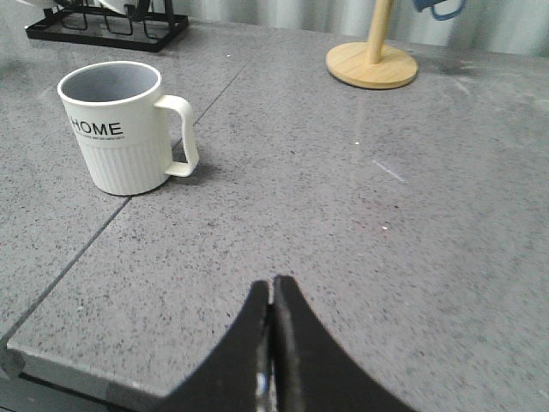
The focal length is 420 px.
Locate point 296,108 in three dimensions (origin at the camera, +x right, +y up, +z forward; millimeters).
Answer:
(30, 108, 523)

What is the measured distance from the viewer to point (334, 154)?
1.470ft

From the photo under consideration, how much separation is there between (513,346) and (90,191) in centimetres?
36.2

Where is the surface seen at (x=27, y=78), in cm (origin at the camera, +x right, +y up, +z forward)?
(-32.7, 15.8, 57.2)

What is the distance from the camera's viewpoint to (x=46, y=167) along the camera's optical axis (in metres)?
0.42

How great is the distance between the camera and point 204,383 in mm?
67

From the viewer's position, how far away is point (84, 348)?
275 mm

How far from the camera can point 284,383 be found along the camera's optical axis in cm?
8.3

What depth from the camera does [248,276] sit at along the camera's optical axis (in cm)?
32.1

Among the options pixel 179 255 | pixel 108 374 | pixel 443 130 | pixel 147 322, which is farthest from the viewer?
pixel 443 130

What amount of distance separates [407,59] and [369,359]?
18.50 inches

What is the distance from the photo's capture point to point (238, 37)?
703 mm

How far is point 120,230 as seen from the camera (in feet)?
1.17

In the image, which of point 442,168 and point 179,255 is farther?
point 442,168

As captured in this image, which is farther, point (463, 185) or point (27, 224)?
point (463, 185)

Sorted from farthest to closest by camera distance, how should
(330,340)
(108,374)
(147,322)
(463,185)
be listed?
(463,185) > (147,322) > (108,374) > (330,340)

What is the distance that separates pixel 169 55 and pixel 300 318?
24.42 inches

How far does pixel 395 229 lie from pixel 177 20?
21.95 inches

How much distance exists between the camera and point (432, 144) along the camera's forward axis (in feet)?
1.53

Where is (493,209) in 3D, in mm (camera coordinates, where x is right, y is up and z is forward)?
(200, -12, 385)

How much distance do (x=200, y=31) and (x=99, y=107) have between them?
1.489ft

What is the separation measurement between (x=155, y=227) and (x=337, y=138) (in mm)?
225

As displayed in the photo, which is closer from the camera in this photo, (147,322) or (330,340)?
(330,340)
